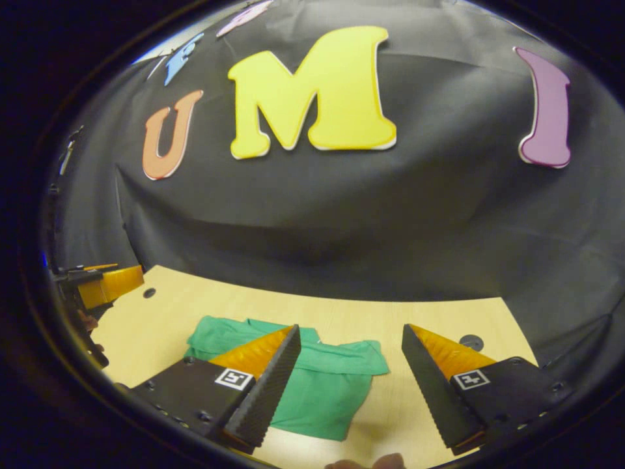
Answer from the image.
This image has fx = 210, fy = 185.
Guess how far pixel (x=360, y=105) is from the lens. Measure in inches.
That's 10.5in.

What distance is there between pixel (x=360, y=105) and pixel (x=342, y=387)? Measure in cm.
I get 49.5cm.

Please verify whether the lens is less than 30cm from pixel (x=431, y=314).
no

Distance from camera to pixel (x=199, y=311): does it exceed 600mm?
no

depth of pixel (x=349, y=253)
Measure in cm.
40.9cm from the camera.

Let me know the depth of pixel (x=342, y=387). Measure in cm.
It's roughly 22.9cm from the lens.

